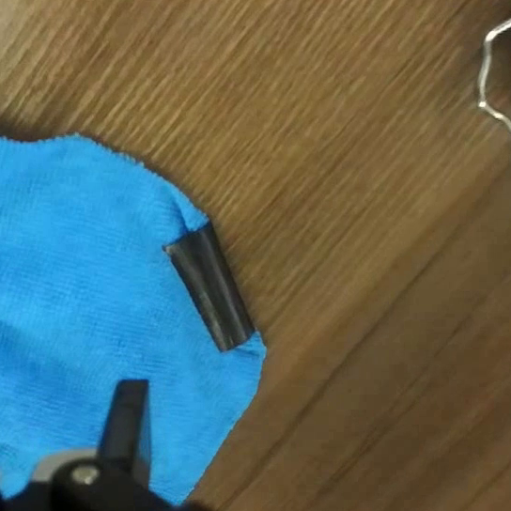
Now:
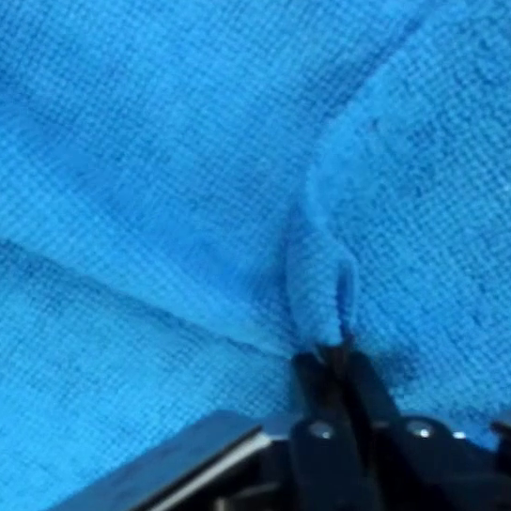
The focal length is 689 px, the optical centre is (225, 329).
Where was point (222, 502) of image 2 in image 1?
on the gripper
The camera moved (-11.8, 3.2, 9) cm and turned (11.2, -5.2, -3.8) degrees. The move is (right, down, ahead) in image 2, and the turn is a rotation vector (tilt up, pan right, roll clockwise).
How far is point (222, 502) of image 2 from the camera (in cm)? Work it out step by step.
Same point in image 1: it moves with the camera, so can't triangulate
Depth by eye ≈ 9.8 cm
